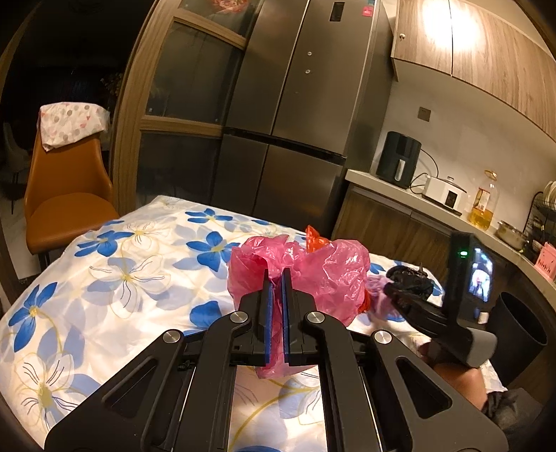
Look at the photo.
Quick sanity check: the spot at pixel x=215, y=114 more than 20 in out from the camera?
Yes

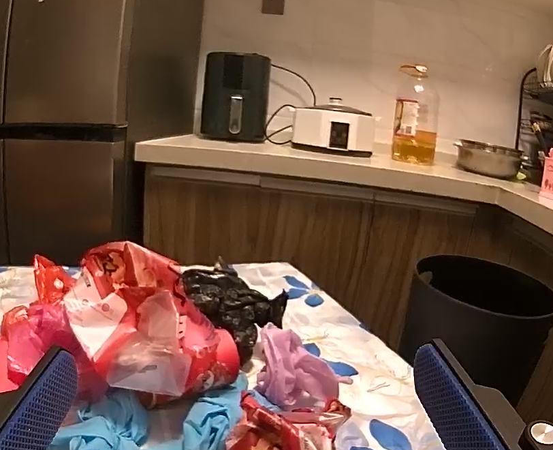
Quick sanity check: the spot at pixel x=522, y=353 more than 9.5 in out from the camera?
Yes

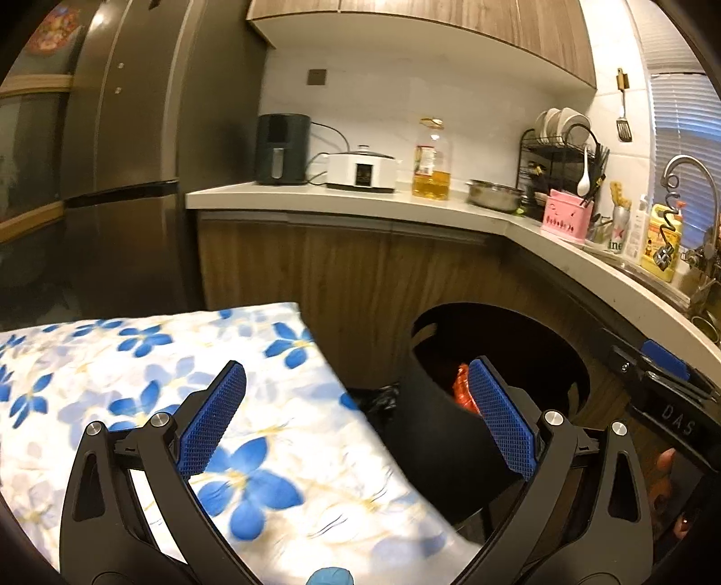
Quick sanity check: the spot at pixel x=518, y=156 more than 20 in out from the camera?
Yes

